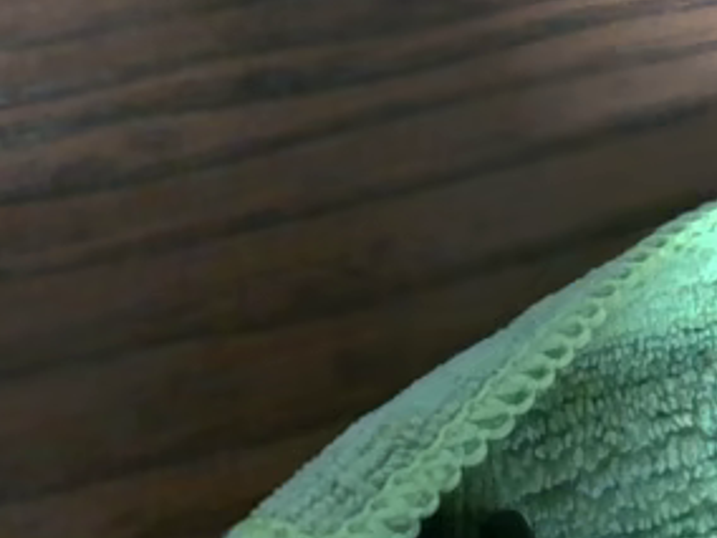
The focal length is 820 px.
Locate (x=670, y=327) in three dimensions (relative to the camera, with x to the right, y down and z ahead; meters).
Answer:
(0.038, 0.007, 0.097)

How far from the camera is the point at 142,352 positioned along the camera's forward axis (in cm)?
9.7

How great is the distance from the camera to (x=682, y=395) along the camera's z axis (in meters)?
0.10

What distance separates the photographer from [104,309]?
3.80 inches

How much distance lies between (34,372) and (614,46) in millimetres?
79

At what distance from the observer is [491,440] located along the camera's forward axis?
3.64 inches

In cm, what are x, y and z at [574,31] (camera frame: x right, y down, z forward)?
(2.8, -3.0, 10.1)

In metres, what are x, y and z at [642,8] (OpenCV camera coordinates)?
(0.037, -0.034, 0.102)

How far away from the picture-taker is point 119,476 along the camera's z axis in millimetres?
96

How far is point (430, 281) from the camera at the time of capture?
0.10 meters

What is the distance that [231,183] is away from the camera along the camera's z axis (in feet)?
0.32

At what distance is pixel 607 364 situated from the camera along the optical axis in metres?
0.10

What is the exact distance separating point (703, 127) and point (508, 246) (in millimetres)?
31

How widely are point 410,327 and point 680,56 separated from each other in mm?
50

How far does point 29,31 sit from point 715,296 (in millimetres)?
86

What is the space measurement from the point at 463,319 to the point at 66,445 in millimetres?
47

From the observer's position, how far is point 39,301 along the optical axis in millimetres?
96

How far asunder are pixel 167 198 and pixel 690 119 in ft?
0.22
